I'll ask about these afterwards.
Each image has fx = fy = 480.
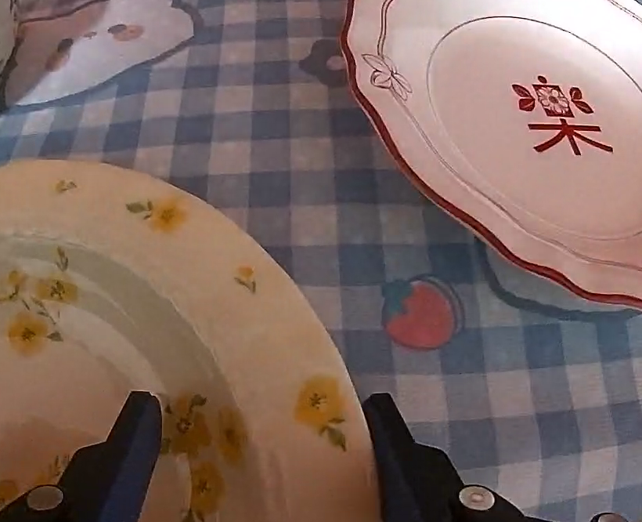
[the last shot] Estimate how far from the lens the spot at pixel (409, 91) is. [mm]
Approx. 153 millimeters
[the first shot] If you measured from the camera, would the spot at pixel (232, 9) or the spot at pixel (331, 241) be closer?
The spot at pixel (331, 241)
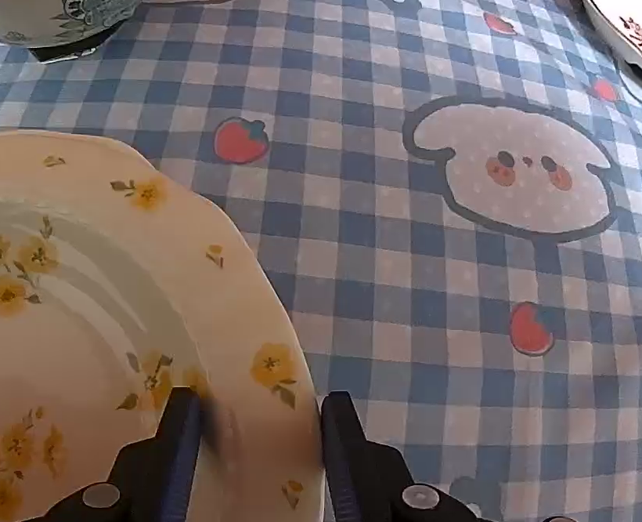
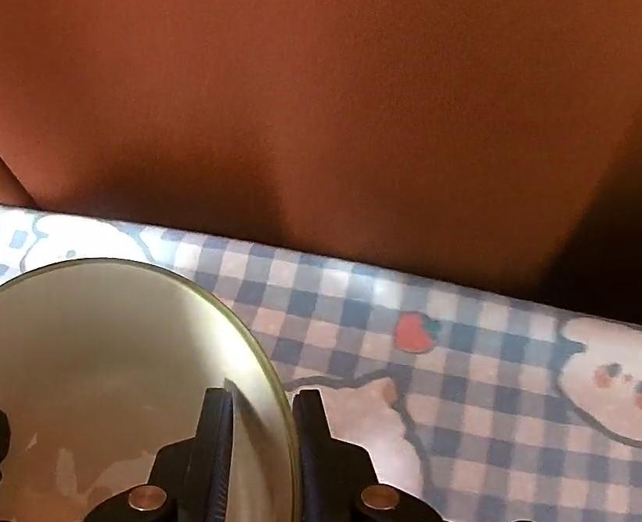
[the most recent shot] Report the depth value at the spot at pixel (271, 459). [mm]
Approx. 99 millimeters
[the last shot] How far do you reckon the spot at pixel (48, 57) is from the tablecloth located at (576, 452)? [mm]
Approx. 325 millimeters
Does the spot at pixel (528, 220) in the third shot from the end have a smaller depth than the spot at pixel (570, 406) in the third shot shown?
Yes
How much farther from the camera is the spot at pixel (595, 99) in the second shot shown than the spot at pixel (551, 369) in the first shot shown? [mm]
108 millimeters
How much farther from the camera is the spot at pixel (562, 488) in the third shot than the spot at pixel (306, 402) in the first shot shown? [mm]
98 millimeters
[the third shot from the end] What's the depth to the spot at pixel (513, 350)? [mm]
Approx. 142 millimeters
